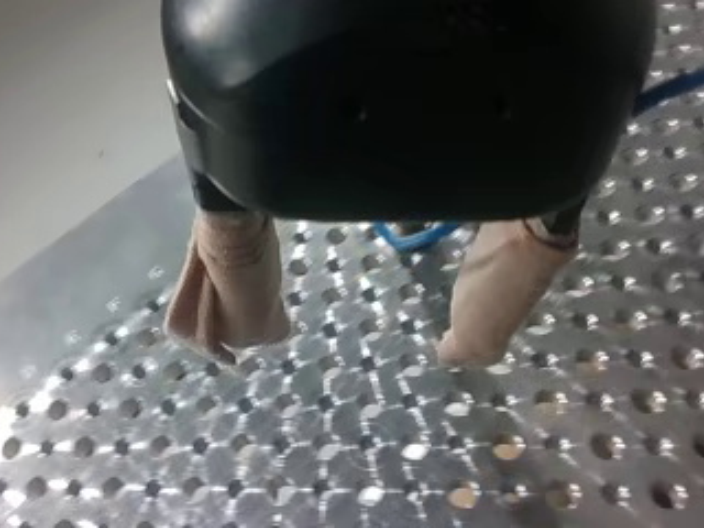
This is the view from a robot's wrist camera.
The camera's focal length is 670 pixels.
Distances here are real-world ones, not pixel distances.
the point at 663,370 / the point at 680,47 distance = 0.152 m
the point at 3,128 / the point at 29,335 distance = 1.346 m
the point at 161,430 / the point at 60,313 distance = 0.072 m
